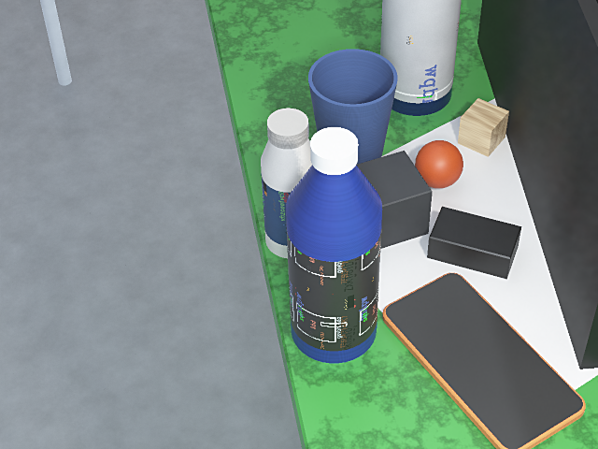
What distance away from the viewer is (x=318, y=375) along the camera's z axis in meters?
0.825

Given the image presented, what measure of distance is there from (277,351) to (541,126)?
112.7cm

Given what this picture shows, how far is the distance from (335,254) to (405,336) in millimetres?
123

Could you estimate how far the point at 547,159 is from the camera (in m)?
0.867

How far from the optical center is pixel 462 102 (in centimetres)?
102.4

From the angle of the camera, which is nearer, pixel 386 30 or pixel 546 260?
pixel 546 260

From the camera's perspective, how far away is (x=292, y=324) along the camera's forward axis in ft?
2.729

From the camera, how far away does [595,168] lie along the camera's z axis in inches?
29.49

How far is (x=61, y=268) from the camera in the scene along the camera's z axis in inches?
81.78

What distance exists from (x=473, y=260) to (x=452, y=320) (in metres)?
0.059

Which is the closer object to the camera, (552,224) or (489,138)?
(552,224)

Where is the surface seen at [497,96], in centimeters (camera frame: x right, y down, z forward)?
(17.7, -11.3, 101.5)

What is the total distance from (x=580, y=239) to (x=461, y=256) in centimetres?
11.3

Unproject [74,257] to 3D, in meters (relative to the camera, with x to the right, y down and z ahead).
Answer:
(-0.413, 0.061, 2.095)

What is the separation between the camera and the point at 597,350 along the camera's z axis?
2.649ft

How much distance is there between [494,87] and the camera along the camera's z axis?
102.3 cm

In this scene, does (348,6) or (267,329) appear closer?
(348,6)
